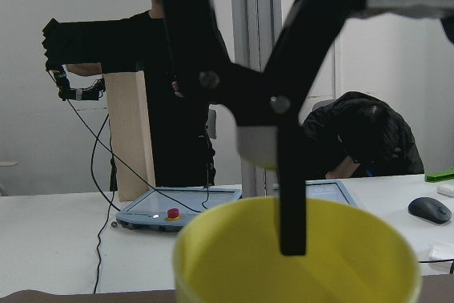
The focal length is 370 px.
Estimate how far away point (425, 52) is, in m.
2.447
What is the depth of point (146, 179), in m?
1.156
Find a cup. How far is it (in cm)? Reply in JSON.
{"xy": [232, 267], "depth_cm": 13.4}
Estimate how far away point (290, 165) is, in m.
0.124
